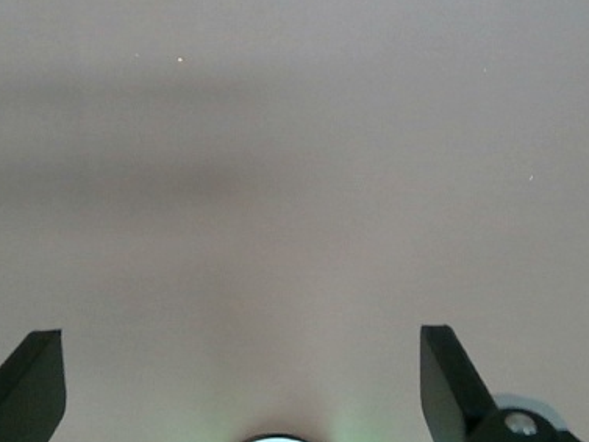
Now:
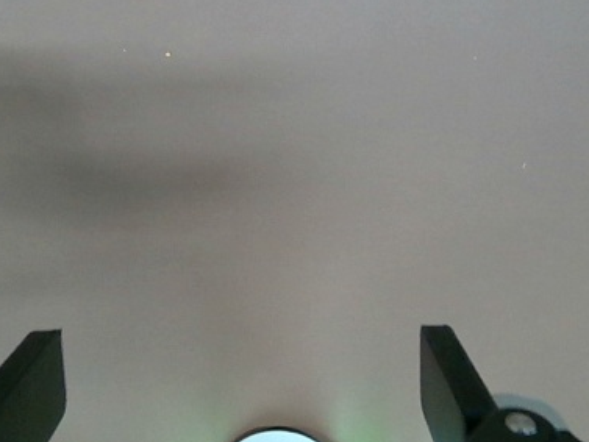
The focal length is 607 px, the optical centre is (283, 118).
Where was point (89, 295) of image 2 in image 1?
[94, 298]
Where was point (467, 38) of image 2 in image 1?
[477, 50]
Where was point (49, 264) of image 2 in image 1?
[54, 266]
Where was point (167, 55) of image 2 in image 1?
[179, 60]
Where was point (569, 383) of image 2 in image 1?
[570, 396]
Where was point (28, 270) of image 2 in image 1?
[33, 272]
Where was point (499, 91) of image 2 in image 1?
[507, 103]
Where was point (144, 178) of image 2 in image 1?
[152, 182]
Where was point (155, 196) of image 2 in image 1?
[163, 200]
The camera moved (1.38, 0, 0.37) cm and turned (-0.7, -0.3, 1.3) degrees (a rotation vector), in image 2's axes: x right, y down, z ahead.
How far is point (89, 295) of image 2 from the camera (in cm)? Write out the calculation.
Same point in image 1: (94, 298)
Lens distortion: small
With the camera's turn undone = (94, 298) rotated by (0.7, 0.3, -1.3) degrees = (102, 294)
Disparity in x = 102 − 89 = 13 px
Pixels from centre = 102 − 283 = -181 px
Depth = (focal length × move right − pixels from centre × move ahead) ÷ disparity = (607 × 1.38 − (-181) × 0.37) ÷ 13 = (837.66 − (-66.97)) ÷ 13 = 904.63 ÷ 13 = 69.6 cm
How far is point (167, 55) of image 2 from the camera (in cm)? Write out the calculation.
Same point in image 1: (179, 60)
Lens distortion: small
With the camera's turn undone = (179, 60) rotated by (0.7, 0.3, -1.3) degrees = (181, 55)
Disparity in x = 181 − 167 = 14 px
Pixels from centre = 181 − 283 = -102 px
Depth = (focal length × move right − pixels from centre × move ahead) ÷ disparity = (607 × 1.38 − (-102) × 0.37) ÷ 14 = (837.66 − (-37.74)) ÷ 14 = 875.4 ÷ 14 = 62.5 cm
